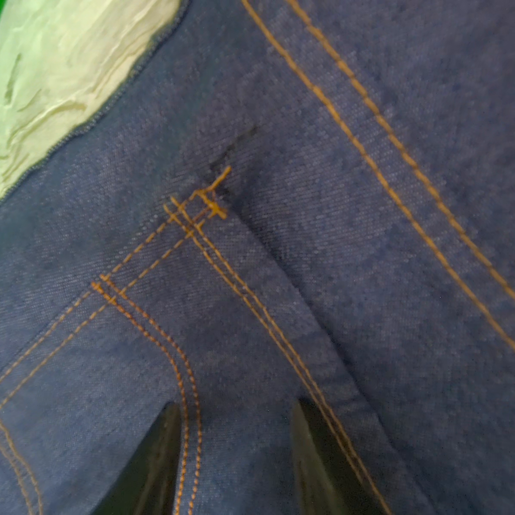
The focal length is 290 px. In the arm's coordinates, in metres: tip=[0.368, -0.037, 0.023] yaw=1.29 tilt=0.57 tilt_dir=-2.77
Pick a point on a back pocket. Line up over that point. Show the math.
Back pocket: pixel (92, 379)
Spot straight below the gripper: (238, 407)
Gap right in the image ≈ -0.059 m
Gap up in the image ≈ 0.003 m
Image right, in the arm's axes = (cos(yaw), sin(yaw)) = (cos(1.29), sin(1.29)) = (0.277, 0.961)
Image up, in the arm's axes = (-sin(yaw), cos(yaw)) = (-0.961, 0.277)
Move = gap right * image right + gap up * image up = -0.059 * (0.277, 0.961) + 0.003 * (-0.961, 0.277) = (-0.019, -0.056) m
Goal = tip + move = (0.368, -0.037) + (-0.019, -0.056) = (0.349, -0.093) m
Length of the move = sqrt((-0.019)^2 + (-0.056)^2) = 0.059 m
Lined up before moving (within 0.02 m)? 0.059 >= 0.02, so no
